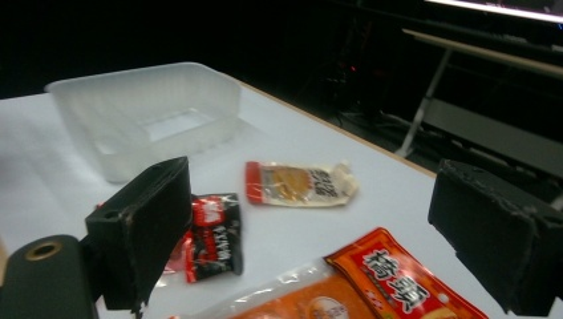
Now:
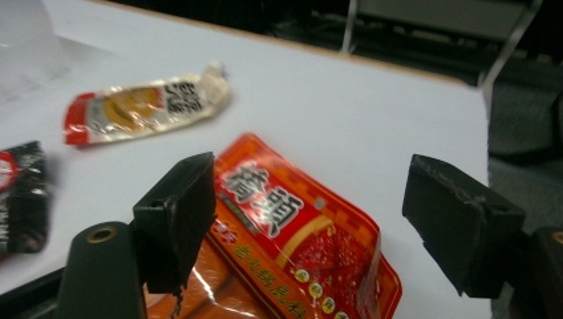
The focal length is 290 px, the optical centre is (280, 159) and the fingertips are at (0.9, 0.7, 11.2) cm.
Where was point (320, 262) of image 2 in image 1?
out of view
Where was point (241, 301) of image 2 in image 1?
out of view
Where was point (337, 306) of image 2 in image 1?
out of view
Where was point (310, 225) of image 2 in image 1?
[436, 312]
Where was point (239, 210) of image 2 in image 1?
[379, 285]
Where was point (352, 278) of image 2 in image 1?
out of view
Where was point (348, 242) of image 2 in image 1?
out of view
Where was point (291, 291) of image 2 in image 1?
out of view
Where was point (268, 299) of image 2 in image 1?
out of view
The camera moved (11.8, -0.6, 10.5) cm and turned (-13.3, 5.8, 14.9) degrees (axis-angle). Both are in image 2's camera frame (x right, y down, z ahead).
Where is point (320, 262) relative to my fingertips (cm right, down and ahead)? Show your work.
In image 1: out of view, so can't triangulate
Depth by eye ≈ 17.3 cm
Right of the camera = (x - centre x) · depth / focal length = (320 - 280) · 17.3 / 290 = 2.4 cm
Down from the camera = (y - centre y) · depth / focal length = (262 - 159) · 17.3 / 290 = 6.1 cm
Offset = (right, down, depth) - fingertips = (2.4, 6.1, 17.3) - (0.9, 0.7, 11.2) = (1.5, 5.4, 6.1) cm
Is that point where the fingertips would close? no
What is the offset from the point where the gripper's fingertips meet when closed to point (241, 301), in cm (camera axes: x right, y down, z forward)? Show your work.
In image 1: out of view, so can't triangulate
Depth by eye ≈ 16.3 cm
Right of the camera = (x - centre x) · depth / focal length = (241 - 280) · 16.3 / 290 = -2.2 cm
Down from the camera = (y - centre y) · depth / focal length = (301 - 159) · 16.3 / 290 = 8.0 cm
Offset = (right, down, depth) - fingertips = (-2.2, 8.0, 16.3) - (0.9, 0.7, 11.2) = (-3.1, 7.3, 5.1) cm
Is that point where the fingertips would close? no
